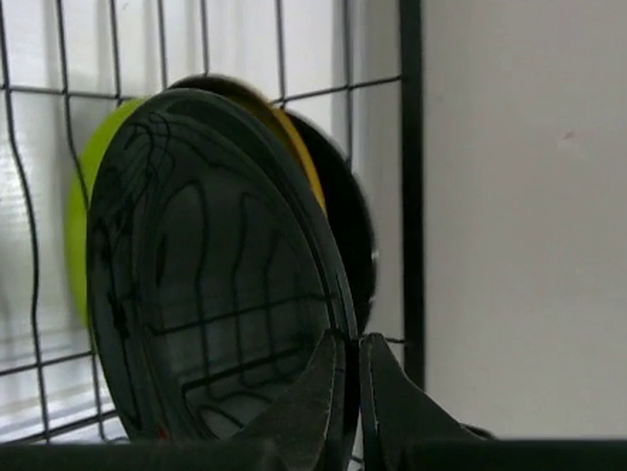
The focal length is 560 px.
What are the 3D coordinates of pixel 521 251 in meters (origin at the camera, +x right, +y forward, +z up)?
(0.157, 0.409, -0.012)

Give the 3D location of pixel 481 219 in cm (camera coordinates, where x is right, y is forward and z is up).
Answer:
(13.3, 43.2, 1.3)

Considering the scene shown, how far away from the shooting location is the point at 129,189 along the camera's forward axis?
210 millimetres

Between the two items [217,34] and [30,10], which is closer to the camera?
[30,10]

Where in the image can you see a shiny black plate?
(204,283)

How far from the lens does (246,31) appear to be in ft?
1.200

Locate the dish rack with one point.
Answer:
[406, 82]

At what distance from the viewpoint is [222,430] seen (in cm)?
19.0

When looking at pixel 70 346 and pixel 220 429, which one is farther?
pixel 70 346

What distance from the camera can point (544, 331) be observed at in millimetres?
402

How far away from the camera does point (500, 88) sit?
1.344 feet

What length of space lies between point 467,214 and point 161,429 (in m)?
0.310

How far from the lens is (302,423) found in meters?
0.084

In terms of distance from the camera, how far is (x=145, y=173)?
0.668 feet

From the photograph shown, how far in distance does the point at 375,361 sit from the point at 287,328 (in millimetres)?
67

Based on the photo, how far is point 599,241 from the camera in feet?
1.198

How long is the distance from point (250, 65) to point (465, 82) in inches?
6.70

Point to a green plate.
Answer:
(82,240)

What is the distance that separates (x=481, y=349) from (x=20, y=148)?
0.349m

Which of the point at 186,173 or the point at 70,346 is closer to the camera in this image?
the point at 186,173
